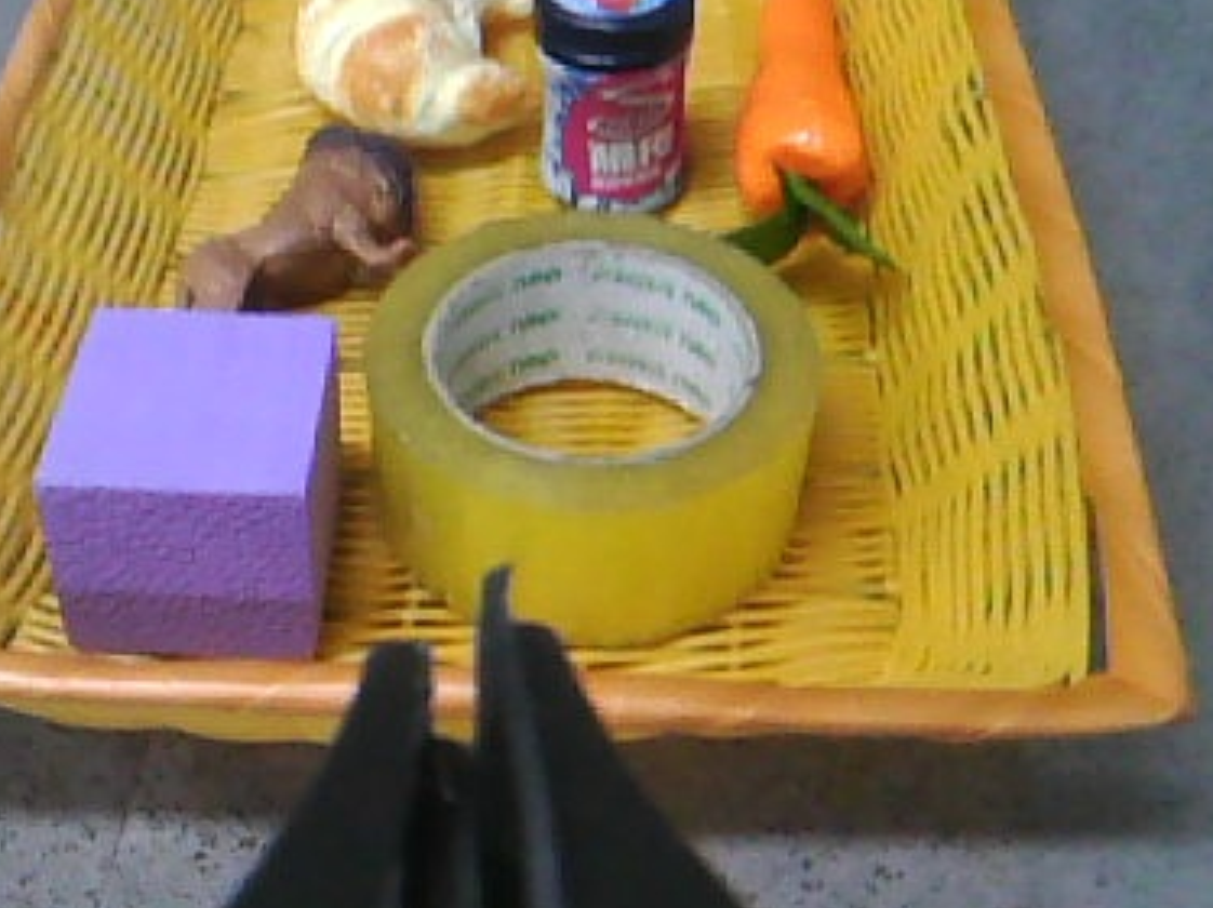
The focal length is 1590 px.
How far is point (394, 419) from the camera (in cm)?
37.2
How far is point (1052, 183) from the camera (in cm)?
40.5
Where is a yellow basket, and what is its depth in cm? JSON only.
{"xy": [971, 588], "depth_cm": 36.1}
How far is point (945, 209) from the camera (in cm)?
44.4
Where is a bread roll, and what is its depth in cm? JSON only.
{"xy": [394, 17], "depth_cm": 51.5}
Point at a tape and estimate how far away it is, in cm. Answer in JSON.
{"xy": [637, 546], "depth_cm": 35.3}
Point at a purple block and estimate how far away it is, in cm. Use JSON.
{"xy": [192, 455], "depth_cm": 34.9}
